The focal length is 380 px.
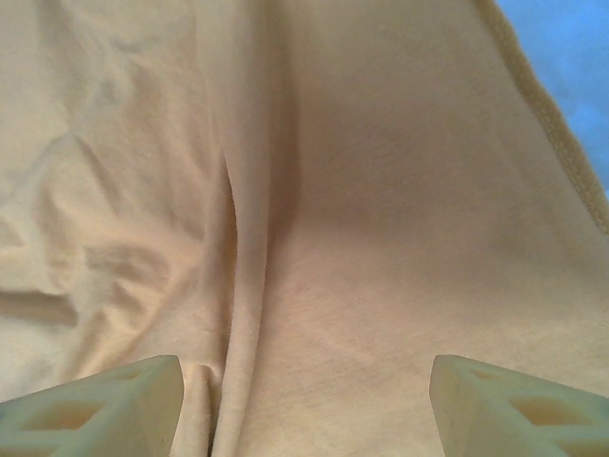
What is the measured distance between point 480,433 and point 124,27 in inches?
7.57

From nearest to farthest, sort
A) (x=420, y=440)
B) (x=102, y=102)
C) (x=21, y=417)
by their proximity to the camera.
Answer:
1. (x=21, y=417)
2. (x=420, y=440)
3. (x=102, y=102)

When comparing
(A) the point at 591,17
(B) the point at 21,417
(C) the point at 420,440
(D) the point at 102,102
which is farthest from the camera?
(D) the point at 102,102

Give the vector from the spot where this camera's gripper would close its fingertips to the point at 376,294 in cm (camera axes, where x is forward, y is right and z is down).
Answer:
(5.2, 2.7, -1.1)

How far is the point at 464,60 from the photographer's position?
0.436 ft

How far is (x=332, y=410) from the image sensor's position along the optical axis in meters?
0.152

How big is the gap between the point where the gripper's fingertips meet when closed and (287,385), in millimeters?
69

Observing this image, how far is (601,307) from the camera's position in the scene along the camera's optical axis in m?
0.129

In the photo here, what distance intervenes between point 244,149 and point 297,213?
0.109ft

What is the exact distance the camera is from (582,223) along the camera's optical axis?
12.8cm

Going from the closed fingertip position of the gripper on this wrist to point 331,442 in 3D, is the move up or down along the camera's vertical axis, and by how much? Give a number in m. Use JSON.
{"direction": "down", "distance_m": 0.051}

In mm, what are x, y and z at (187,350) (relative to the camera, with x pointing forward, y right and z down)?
(160, -50, 51)

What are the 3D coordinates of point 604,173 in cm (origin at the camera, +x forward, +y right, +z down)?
(12.6, 10.2, -2.0)

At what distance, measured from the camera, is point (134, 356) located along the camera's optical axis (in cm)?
16.9

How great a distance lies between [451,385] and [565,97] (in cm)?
10.8

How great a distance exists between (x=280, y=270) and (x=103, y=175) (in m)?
0.090

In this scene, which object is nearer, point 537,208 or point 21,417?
point 21,417

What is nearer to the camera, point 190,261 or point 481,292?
point 481,292

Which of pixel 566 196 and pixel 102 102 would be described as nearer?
pixel 566 196

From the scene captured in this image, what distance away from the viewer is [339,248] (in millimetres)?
147

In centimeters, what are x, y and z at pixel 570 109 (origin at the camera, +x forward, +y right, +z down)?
(12.7, 9.1, -4.2)

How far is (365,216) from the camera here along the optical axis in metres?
0.144

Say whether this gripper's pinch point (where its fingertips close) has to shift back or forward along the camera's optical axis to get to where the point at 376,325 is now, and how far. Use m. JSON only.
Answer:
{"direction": "forward", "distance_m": 0.053}

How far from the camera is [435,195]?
138 millimetres

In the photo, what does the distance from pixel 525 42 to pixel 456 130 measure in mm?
37

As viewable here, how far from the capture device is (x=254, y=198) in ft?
0.494

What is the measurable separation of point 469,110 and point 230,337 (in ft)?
0.420
